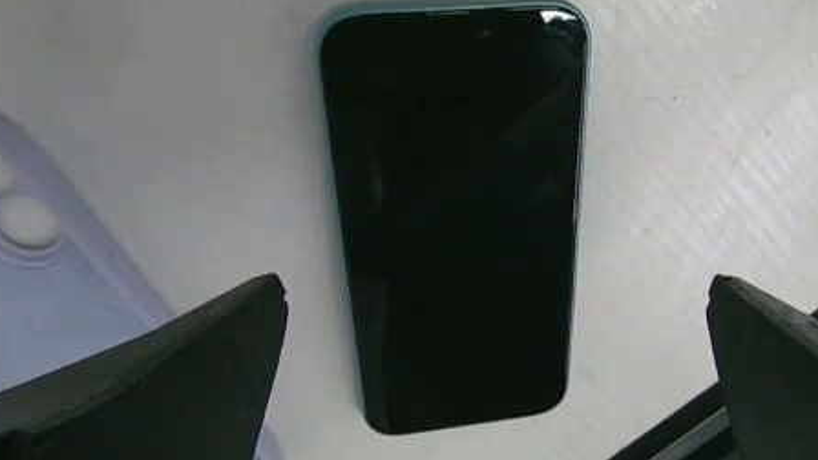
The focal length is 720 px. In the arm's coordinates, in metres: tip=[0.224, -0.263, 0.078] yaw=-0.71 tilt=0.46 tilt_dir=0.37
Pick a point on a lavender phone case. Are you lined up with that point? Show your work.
Lavender phone case: at (10, 313)
Spot straight below the gripper: (437, 184)
Gap right in the picture ≈ -0.119 m
Gap up in the picture ≈ -0.031 m
Picture right, in the arm's axes = (cos(yaw), sin(yaw)) = (cos(-0.71), sin(-0.71)) = (0.758, -0.652)
Picture up, in the arm's axes = (-sin(yaw), cos(yaw)) = (0.652, 0.758)
Move = gap right × picture right + gap up × picture up = -0.119 × (0.758, -0.652) + (-0.031) × (0.652, 0.758) = (-0.110, 0.054) m
New position = tip + move = (0.224, -0.263) + (-0.110, 0.054) = (0.114, -0.209) m
Length of the move = √((-0.110)² + 0.054²) = 0.123 m
Lined up (within 0.02 m)? 0.123 ≥ 0.02, so no
